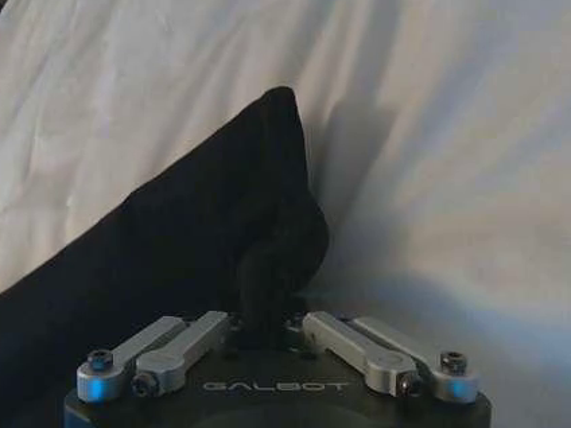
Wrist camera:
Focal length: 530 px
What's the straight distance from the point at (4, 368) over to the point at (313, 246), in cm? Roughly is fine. 18cm
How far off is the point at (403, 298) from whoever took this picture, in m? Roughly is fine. 0.19m
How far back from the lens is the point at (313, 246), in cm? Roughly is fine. 20cm
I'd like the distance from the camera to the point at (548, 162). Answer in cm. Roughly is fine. 17cm
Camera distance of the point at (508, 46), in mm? 197mm
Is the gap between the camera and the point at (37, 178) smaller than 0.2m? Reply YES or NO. NO
